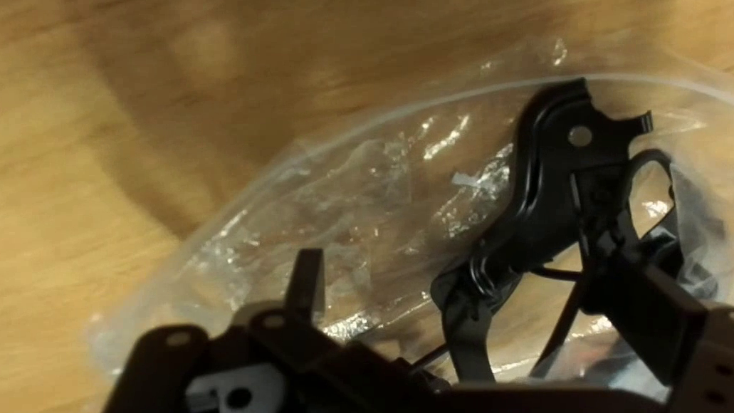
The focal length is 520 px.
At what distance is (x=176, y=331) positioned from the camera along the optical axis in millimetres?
106

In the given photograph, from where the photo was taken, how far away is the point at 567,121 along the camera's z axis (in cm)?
16.5

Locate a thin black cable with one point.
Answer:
(562,323)

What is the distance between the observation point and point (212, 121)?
15.5 centimetres

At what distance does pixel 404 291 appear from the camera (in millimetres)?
224

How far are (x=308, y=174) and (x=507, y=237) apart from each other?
76 millimetres

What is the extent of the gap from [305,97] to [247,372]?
82 millimetres

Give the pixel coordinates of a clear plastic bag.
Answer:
[374,171]

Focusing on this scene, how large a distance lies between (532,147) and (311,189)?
7.4 centimetres

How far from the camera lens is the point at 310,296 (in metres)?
0.127

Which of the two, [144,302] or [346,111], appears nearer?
[346,111]

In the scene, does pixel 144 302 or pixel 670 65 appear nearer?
pixel 670 65

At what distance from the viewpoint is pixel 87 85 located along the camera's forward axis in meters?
0.141

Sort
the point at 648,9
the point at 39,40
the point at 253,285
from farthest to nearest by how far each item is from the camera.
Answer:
1. the point at 253,285
2. the point at 648,9
3. the point at 39,40

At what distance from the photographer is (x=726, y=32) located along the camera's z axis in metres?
0.165

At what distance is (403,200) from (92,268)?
114 mm

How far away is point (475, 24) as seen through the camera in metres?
0.151

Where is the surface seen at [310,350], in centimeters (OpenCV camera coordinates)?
(-1.1, 2.8, 10.2)

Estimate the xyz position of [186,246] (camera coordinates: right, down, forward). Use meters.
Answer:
(-0.065, 0.014, 0.189)
